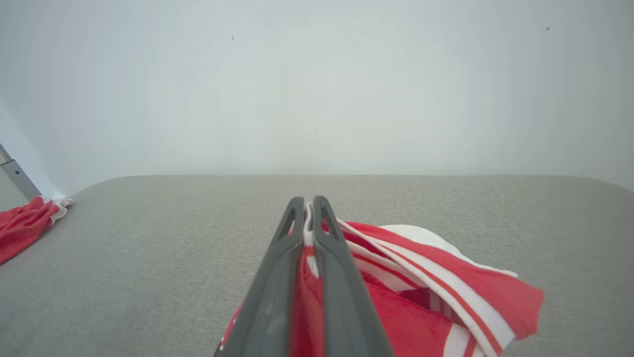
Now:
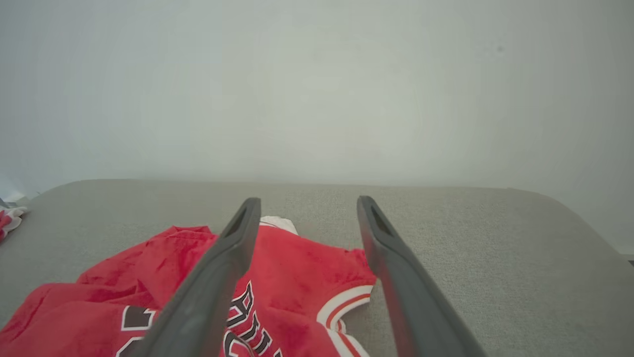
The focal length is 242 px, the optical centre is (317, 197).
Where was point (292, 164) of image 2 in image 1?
[326, 157]
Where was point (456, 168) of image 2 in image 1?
[501, 157]
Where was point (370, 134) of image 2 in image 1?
[408, 123]
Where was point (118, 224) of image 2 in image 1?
[161, 211]
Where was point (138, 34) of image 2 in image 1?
[178, 33]
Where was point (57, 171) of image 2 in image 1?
[98, 171]
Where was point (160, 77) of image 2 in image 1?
[198, 74]
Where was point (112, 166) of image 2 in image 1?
[149, 165]
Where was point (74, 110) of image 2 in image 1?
[116, 110]
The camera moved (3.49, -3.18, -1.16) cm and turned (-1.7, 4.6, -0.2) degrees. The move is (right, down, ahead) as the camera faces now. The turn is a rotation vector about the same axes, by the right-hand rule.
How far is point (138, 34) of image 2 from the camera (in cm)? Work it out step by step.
Same point in image 1: (178, 33)
Lens distortion: too large to triangulate
Depth by eye: about 49.1 cm
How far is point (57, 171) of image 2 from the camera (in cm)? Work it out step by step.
Same point in image 1: (98, 171)
Lens distortion: too large to triangulate
Depth by eye: about 75.3 cm
